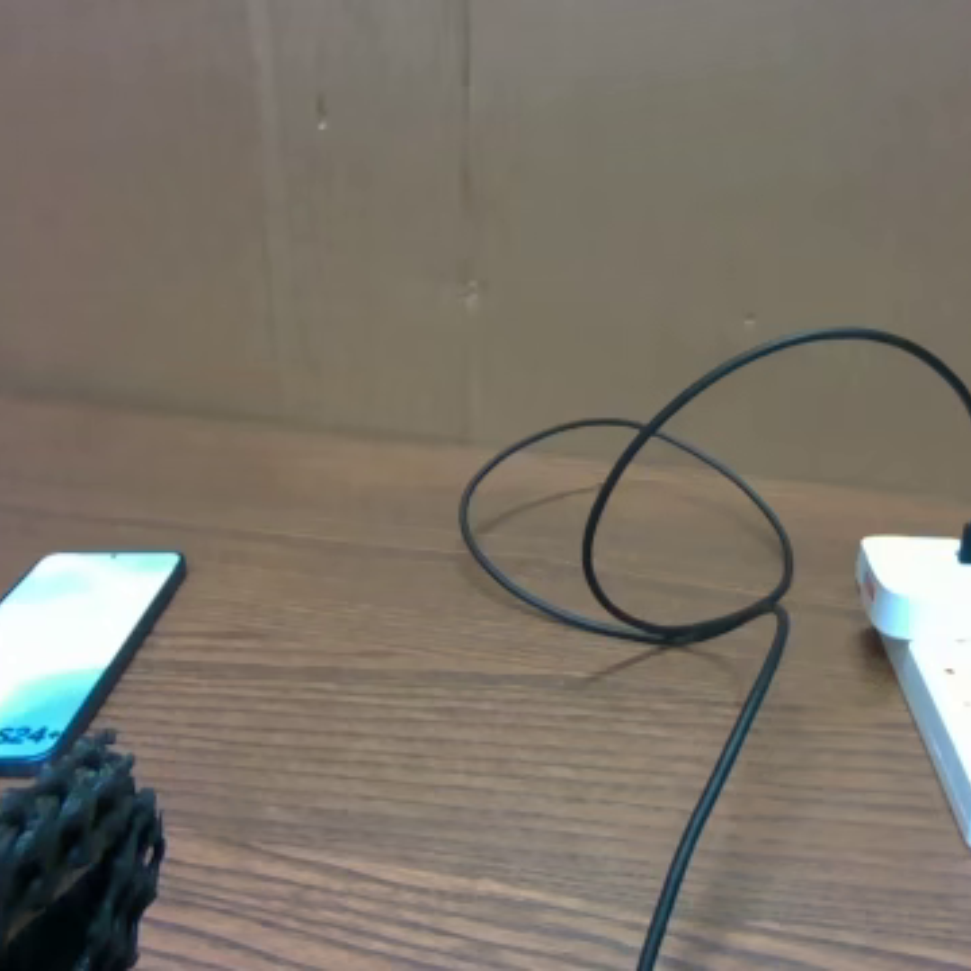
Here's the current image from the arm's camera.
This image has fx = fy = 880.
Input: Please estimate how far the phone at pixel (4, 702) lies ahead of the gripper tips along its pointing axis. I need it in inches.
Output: 8.5 in along the approach axis.
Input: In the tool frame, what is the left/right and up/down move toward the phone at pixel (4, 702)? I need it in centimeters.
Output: You'd move 24.8 cm left and 16.2 cm down.
